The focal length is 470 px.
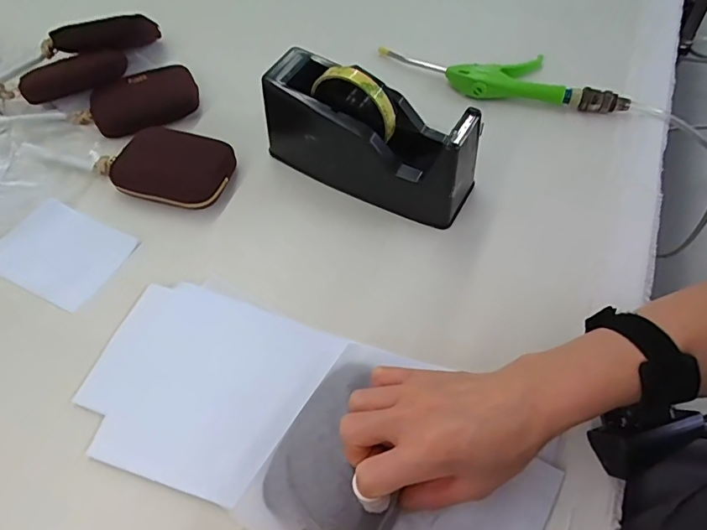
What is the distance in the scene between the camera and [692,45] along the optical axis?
1.650 m

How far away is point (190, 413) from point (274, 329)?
0.295 ft

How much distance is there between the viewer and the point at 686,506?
385 mm

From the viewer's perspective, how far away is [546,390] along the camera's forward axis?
28.9 centimetres

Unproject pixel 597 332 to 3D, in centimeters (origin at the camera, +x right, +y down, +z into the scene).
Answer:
(16.3, 4.5, 31.5)

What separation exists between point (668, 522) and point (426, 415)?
260 millimetres

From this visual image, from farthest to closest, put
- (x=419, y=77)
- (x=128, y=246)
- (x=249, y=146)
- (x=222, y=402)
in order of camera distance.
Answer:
1. (x=419, y=77)
2. (x=249, y=146)
3. (x=128, y=246)
4. (x=222, y=402)

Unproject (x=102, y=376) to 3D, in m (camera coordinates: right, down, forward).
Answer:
(-0.197, 0.088, 0.369)

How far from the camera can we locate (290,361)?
0.378 metres

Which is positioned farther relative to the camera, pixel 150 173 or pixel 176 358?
pixel 150 173

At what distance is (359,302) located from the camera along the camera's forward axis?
1.518ft

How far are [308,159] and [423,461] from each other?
296mm

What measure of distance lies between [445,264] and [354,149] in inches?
5.35

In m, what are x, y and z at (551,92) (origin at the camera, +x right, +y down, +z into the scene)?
(0.211, -0.184, 0.503)

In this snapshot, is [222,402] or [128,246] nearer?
[222,402]

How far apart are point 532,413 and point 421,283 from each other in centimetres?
19.0

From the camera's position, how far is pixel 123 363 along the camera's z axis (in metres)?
0.376

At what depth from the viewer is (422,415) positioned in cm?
28.0

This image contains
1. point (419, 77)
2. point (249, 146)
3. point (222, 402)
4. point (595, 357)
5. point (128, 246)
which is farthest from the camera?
point (419, 77)

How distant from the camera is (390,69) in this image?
56.0 centimetres

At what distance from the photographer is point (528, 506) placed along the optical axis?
1.036 ft

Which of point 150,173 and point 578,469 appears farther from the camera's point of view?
point 150,173

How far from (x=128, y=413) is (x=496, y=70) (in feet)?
1.579
